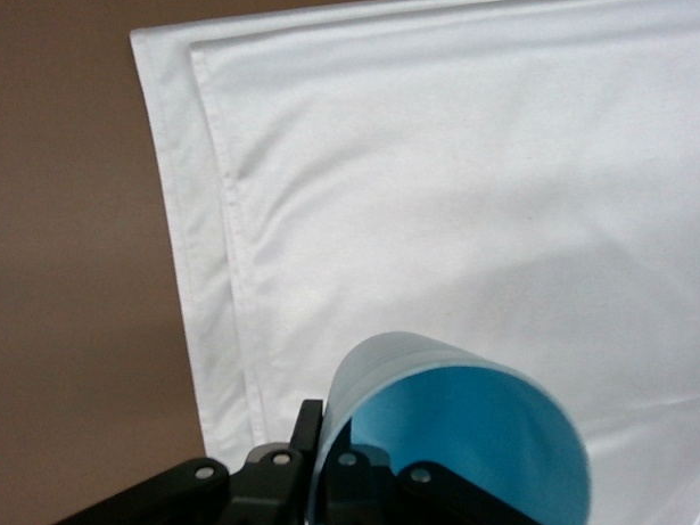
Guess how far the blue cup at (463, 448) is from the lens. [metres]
0.181 meters
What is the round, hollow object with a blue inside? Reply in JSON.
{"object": "cup"}
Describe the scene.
A black gripper holds a cup with a pale outside and a blue inside. Behind it, a folded white cloth lies on a plain brown surface.
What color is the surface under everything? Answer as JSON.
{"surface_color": "brown"}
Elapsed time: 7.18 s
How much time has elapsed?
The elapsed time is 7.18 s.
